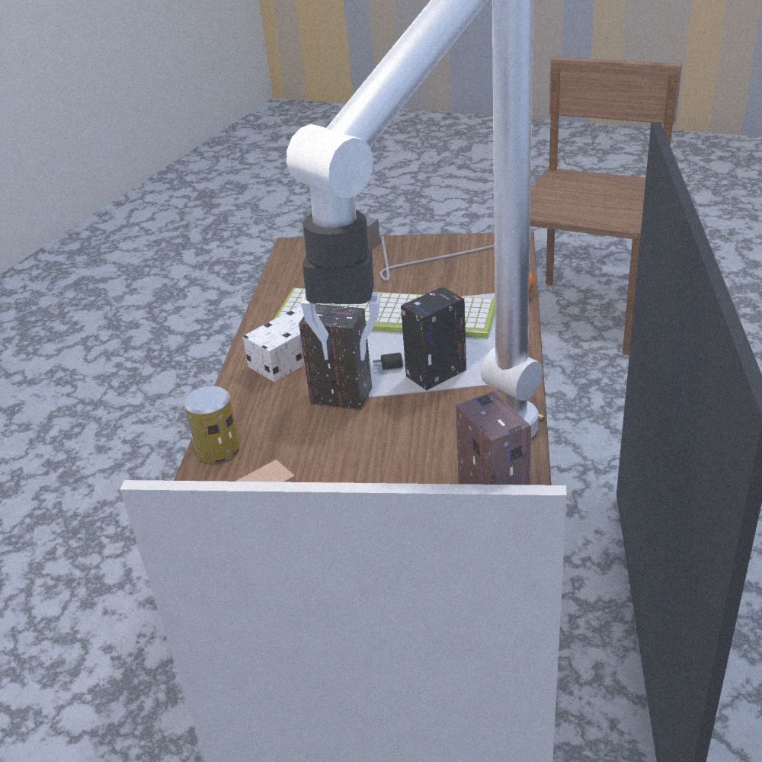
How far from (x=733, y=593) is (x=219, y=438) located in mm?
809

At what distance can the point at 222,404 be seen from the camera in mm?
1481

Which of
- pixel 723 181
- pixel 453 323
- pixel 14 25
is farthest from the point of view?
pixel 723 181

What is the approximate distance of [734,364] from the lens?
4.185 feet

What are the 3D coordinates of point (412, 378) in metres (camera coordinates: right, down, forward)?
(0.057, -0.005, 1.675)

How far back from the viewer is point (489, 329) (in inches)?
70.40

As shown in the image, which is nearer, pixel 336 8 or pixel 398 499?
pixel 398 499

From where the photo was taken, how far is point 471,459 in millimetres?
1335

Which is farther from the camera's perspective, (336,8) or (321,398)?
(336,8)

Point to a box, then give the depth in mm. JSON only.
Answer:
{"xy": [434, 337], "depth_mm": 1605}

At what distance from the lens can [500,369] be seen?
1.461 metres

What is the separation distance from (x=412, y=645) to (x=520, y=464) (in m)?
0.363

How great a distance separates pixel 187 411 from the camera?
4.864ft

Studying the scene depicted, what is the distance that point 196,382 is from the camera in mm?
3190

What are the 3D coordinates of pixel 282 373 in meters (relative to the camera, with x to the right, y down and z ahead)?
(-0.182, -0.013, 1.718)

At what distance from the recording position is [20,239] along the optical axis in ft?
13.273

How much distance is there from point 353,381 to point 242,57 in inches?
165.43

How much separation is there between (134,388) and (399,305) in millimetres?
1596
